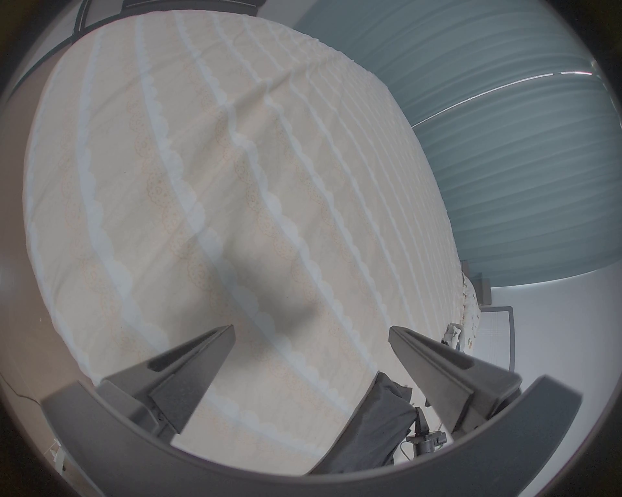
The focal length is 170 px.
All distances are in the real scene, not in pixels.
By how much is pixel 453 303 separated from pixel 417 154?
0.794m

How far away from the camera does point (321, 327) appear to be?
0.583 ft

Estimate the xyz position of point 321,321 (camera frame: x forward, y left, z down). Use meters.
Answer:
(0.180, -0.013, 0.082)

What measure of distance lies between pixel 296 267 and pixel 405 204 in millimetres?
371

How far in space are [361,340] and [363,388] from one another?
87 millimetres

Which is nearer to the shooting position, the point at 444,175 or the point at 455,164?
the point at 455,164

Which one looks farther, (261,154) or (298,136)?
(298,136)

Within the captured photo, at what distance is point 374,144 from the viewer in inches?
13.55

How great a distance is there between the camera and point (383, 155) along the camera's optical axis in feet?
1.191

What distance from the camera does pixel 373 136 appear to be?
356 millimetres

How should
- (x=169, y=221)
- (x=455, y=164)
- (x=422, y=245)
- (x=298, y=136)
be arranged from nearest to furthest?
(x=169, y=221) → (x=298, y=136) → (x=422, y=245) → (x=455, y=164)

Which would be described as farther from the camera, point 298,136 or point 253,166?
point 298,136

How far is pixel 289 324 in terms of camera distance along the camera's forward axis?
0.155 meters

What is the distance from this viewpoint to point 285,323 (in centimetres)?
15.3

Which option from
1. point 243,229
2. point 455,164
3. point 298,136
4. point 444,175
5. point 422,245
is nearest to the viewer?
point 243,229

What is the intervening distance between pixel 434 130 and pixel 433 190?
0.688 meters

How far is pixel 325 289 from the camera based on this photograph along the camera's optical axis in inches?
7.48

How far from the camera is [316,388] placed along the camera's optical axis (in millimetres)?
159

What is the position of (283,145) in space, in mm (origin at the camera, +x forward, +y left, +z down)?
(182, 32, -125)

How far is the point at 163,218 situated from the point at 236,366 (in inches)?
5.20

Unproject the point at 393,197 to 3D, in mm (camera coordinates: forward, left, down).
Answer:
(348, -187, -116)

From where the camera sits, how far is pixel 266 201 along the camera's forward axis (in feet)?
0.523

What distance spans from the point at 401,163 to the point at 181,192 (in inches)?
22.10
